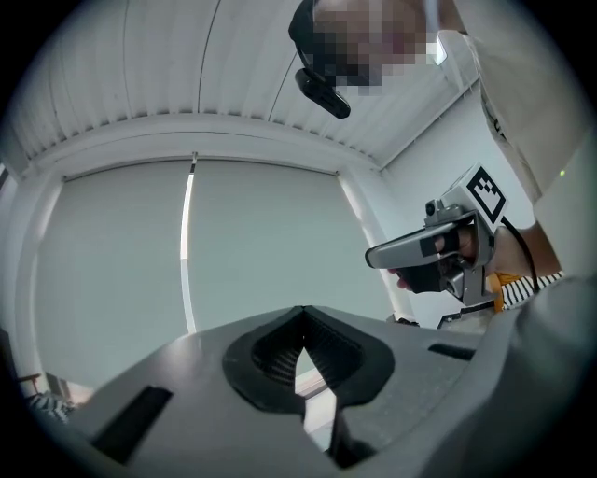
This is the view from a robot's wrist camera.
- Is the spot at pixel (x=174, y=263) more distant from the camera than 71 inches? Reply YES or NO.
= NO
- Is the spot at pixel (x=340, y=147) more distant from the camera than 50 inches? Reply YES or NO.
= YES
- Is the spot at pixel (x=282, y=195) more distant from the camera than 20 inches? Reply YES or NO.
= YES
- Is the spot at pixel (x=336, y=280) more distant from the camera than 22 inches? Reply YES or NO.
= YES
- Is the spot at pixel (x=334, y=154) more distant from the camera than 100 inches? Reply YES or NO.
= NO
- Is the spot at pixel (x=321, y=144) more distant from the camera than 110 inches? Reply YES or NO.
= NO
